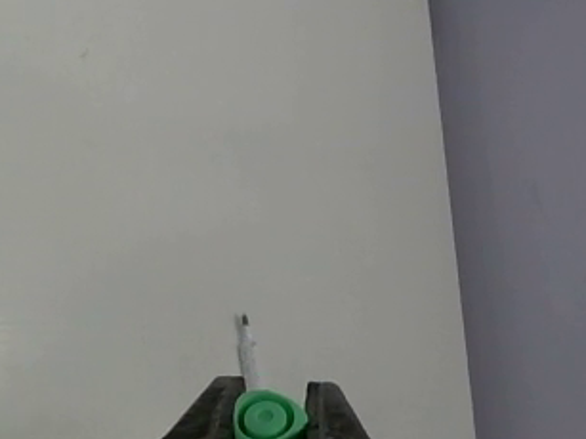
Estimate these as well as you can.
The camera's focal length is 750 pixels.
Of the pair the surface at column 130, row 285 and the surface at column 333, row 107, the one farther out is the surface at column 333, row 107.
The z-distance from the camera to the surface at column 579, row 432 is 28.4 in.
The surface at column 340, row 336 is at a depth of 22.7 in.
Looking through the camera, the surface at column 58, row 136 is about 16.0 in away.
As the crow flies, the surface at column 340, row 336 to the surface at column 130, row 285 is 8.2 in.
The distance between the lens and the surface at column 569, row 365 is 28.9 in.
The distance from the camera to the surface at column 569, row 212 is 29.6 in.
